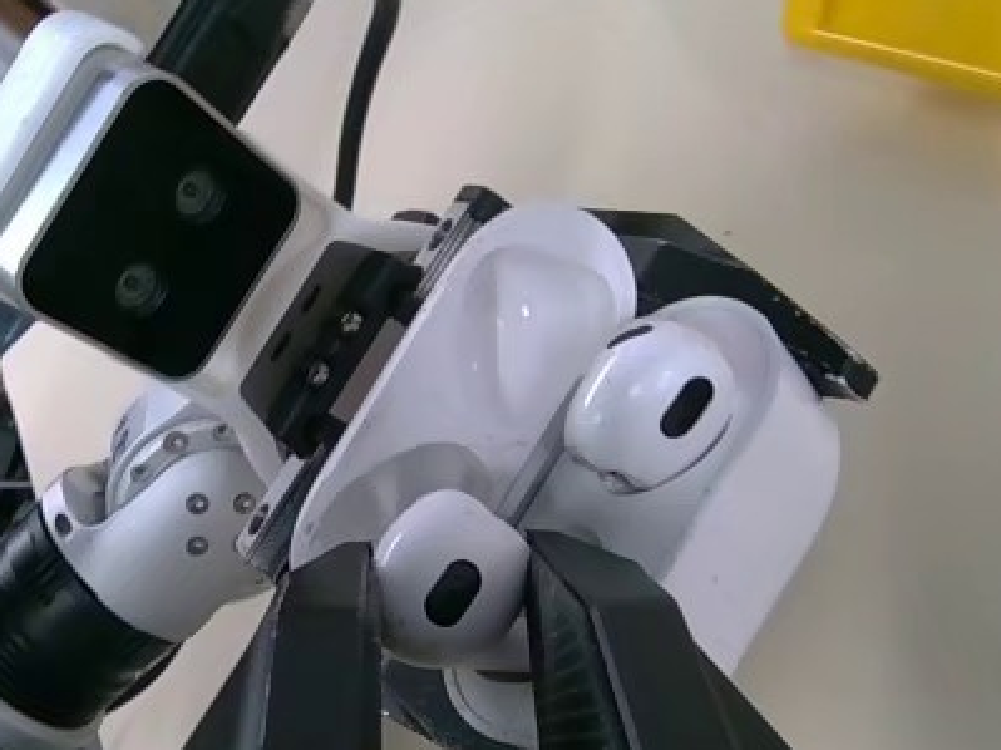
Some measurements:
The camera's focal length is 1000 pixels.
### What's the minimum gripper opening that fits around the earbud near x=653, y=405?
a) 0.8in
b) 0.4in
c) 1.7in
a) 0.8in

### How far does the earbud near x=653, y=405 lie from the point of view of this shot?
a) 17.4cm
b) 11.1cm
b) 11.1cm

